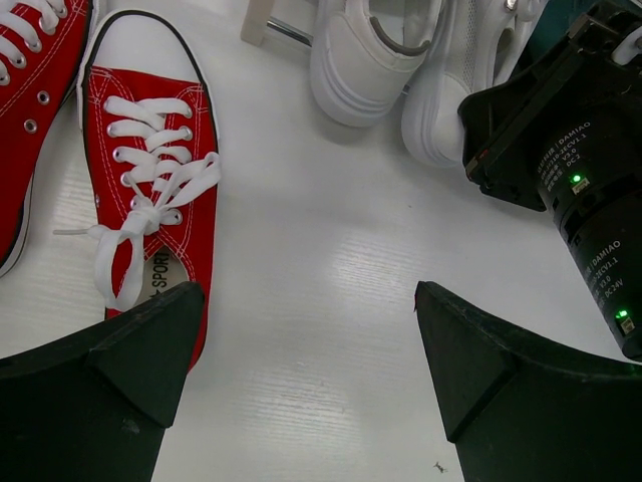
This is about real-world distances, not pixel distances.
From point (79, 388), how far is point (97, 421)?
1.1 cm

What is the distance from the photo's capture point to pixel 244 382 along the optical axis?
30.6cm

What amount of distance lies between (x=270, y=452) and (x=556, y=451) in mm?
288

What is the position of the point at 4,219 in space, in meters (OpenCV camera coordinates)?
(-0.183, -0.016, 0.222)

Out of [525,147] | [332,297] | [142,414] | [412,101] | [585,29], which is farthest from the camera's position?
[332,297]

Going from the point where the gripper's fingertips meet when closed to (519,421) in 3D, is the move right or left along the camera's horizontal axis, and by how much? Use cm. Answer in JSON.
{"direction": "right", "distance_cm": 4.3}

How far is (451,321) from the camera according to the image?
11.3 cm

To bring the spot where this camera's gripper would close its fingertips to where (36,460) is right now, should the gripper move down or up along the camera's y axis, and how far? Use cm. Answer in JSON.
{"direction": "down", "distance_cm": 2.1}

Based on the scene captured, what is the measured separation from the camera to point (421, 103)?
30.0cm

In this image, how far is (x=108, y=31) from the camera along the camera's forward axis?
24.2cm

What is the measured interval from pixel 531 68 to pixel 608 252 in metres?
0.117

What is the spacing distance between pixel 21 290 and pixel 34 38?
156 mm

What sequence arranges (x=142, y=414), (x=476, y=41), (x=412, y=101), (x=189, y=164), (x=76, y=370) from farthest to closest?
(x=412, y=101), (x=476, y=41), (x=189, y=164), (x=142, y=414), (x=76, y=370)

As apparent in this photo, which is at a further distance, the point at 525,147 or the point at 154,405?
the point at 525,147

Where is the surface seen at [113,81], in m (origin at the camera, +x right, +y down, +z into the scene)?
(-0.129, -0.101, 0.238)

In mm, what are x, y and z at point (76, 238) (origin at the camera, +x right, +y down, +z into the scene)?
(-172, -6, 270)

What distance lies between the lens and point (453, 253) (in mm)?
381

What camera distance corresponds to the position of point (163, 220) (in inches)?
8.71

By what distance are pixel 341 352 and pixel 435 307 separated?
0.219 metres

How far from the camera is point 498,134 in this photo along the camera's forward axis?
8.23 inches

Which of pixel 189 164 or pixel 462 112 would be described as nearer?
pixel 189 164

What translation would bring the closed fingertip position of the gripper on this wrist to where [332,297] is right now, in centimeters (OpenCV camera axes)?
(1.3, 2.7, 18.6)

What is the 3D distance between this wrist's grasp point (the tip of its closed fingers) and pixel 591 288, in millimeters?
112

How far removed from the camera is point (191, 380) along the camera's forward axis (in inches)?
11.50

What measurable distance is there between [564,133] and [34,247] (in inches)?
12.59

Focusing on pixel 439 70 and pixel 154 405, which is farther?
pixel 439 70

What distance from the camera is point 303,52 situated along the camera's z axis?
1.103ft
